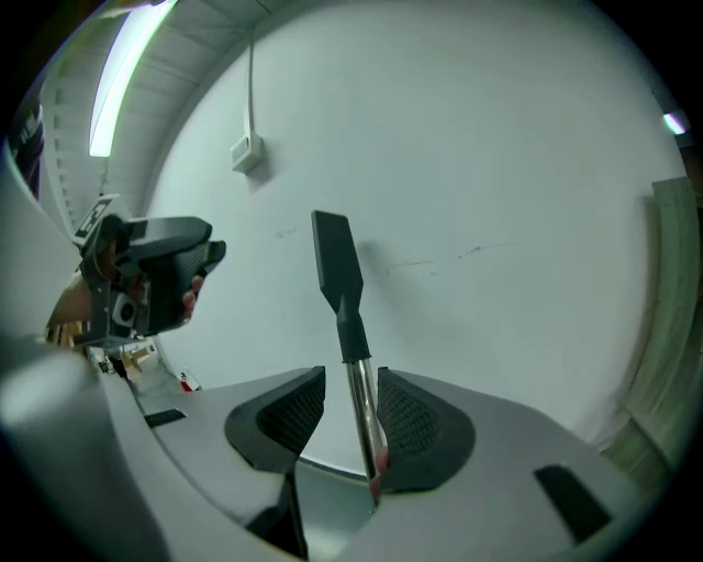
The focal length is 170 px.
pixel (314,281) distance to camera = 0.375 metres
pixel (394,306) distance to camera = 0.322 metres
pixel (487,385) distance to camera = 0.276 metres
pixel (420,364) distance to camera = 0.324 metres
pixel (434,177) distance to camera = 0.253 metres
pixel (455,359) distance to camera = 0.296 metres
